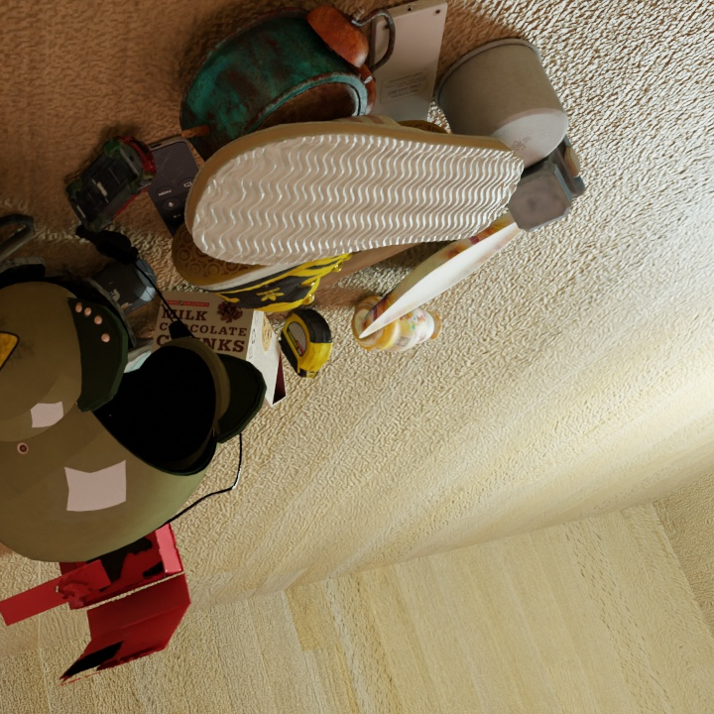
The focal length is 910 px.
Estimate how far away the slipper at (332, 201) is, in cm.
62.6
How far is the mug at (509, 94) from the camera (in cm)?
70.9
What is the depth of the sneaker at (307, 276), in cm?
76.5
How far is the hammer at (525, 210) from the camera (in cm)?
83.4
